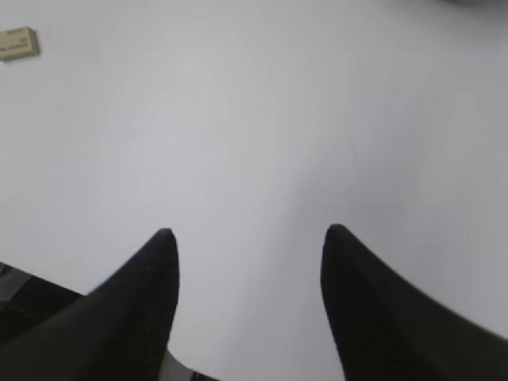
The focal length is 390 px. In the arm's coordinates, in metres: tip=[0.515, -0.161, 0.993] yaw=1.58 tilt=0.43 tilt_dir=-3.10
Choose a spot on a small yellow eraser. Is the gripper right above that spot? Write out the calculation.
Small yellow eraser: at (18, 43)
Where the gripper would land: (251, 206)
Offset right in the picture ≈ -0.186 m
Offset up in the picture ≈ 0.135 m
Picture right, in the arm's axes = (cos(yaw), sin(yaw)) = (cos(1.58), sin(1.58)) = (-0.009, 1.000)
Picture up, in the arm's axes = (-sin(yaw), cos(yaw)) = (-1.000, -0.009)
Move = offset right × picture right + offset up × picture up = -0.186 × (-0.009, 1.000) + 0.135 × (-1.000, -0.009) = (-0.133, -0.187) m
New position = tip + move = (0.515, -0.161) + (-0.133, -0.187) = (0.382, -0.348) m
Distance to move = √((-0.133)² + (-0.187)²) = 0.229 m
Lined up (within 0.02 m)? 0.229 ≥ 0.02, so no
